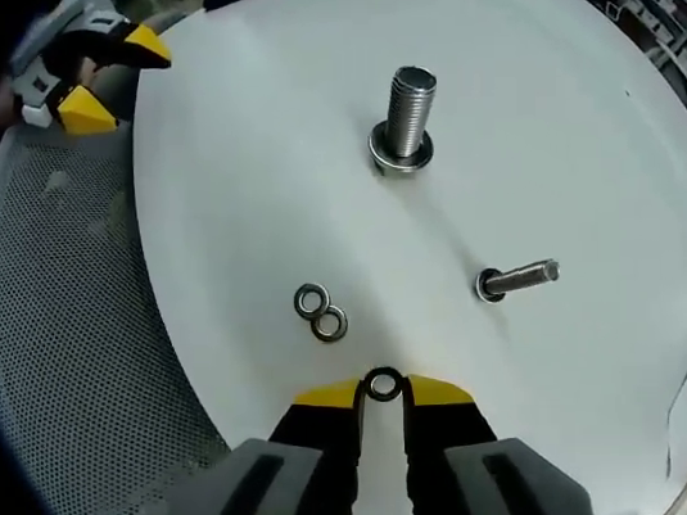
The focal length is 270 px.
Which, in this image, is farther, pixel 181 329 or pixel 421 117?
pixel 181 329

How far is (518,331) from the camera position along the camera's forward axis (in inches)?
5.12

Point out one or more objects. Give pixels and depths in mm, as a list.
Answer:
- upright threaded steel stud [405,118]: 111 mm
- white bench [265,144]: 168 mm

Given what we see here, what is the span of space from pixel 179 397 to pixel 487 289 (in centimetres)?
21.1

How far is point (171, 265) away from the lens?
0.156 m

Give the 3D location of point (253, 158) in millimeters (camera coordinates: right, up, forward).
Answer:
(-61, 65, 166)

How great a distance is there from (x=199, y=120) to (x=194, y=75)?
0.083 meters

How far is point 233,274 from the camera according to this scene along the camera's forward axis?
0.151 m

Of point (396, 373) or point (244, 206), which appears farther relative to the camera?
point (244, 206)

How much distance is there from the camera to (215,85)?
0.191 meters

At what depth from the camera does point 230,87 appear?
0.187 m

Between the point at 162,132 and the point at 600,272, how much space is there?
1.229ft

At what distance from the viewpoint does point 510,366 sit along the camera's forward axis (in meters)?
0.126

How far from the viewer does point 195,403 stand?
0.471 feet

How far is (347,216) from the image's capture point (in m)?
0.152

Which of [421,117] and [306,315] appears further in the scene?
[306,315]

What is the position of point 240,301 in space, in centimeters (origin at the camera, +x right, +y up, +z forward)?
(-5.9, -2.5, 14.7)

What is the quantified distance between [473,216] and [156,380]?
233 millimetres
